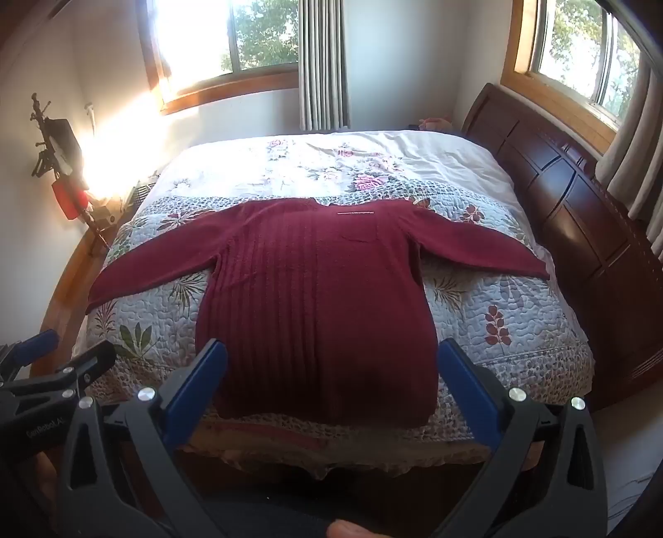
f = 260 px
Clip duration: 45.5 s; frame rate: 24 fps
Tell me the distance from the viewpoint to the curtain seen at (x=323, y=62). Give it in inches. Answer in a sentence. The curtain seen at (x=323, y=62) sits 54 in from the camera.
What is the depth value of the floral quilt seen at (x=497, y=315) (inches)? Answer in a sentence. The estimated depth of the floral quilt seen at (x=497, y=315) from the camera is 18 in.
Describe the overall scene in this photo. A garment is laid out flat on a bed with a floral cover in a bright bedroom. Sunlight comes in through windows with curtains, and a dark wooden headboard stands at one end of the bed. Black and blue gripper parts are visible at the bottom of the view.
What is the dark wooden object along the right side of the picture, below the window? A bed headboard
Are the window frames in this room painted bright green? No, they are brown wood.
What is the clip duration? 45.5 s
